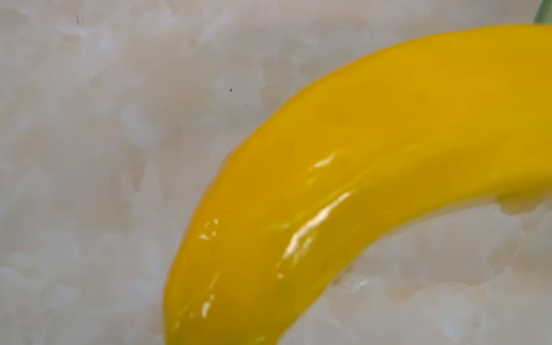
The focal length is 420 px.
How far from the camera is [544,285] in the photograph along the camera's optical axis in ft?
0.634

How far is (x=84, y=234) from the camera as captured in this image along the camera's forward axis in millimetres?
186

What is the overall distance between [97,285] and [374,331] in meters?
0.123

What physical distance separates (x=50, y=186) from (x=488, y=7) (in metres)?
0.230

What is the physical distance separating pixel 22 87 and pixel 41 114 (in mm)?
19

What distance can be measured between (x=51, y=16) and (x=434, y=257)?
0.223 meters

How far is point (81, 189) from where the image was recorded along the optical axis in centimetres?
19.1

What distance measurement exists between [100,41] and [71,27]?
0.062ft

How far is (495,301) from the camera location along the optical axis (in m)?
0.190

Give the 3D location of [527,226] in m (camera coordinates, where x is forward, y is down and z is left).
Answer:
(0.199, 0.022, -0.105)

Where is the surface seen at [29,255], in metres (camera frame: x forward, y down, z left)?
(0.182, 0.037, 0.118)

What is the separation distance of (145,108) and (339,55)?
0.100 metres

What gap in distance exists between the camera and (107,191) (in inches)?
7.56

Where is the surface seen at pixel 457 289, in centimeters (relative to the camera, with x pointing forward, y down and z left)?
(19.0, 4.7, -7.4)

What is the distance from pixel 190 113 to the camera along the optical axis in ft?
0.671

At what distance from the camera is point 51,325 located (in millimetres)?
174

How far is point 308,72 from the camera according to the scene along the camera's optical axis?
0.701 ft

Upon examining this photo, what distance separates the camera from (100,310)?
0.178m
